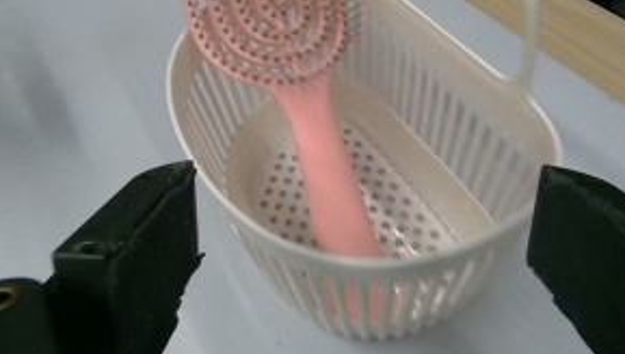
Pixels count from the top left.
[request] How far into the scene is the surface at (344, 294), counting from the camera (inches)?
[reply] 6.8 in
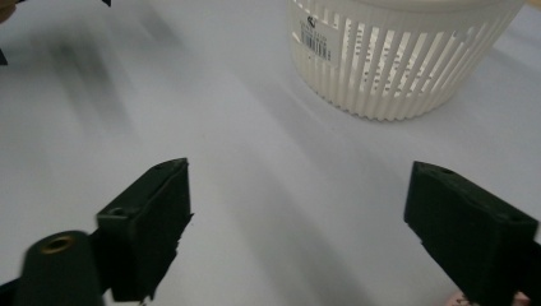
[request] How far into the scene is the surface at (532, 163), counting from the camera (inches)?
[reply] 7.3 in
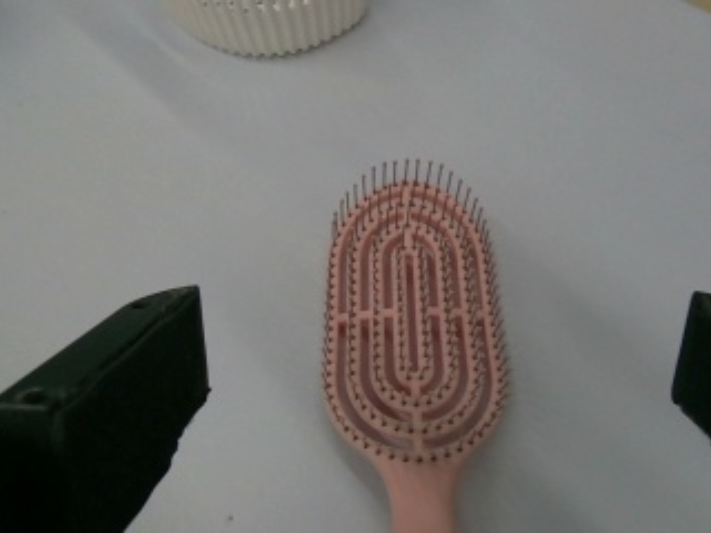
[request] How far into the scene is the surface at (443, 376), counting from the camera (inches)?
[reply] 7.0 in
